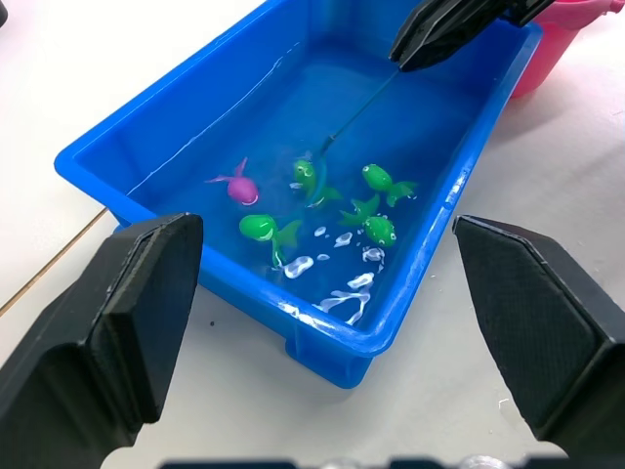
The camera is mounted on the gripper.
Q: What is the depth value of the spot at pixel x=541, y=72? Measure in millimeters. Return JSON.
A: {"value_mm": 335}
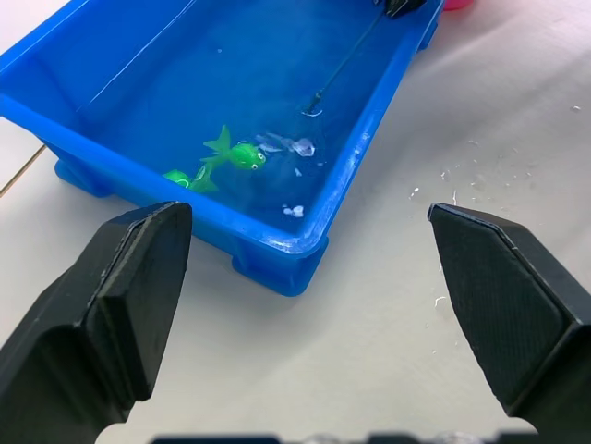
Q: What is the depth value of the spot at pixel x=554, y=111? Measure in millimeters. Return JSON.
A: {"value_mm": 269}
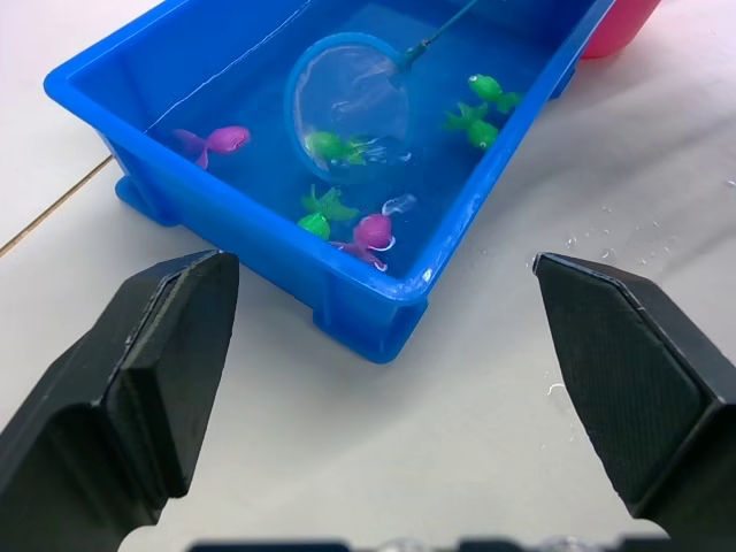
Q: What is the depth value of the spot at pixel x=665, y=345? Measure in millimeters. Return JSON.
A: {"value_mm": 62}
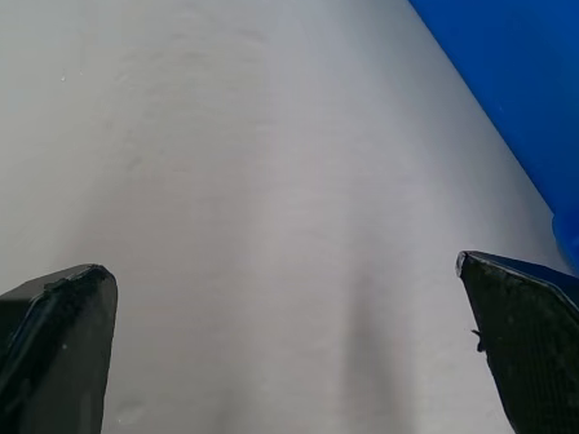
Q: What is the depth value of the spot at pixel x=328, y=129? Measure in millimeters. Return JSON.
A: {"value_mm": 181}
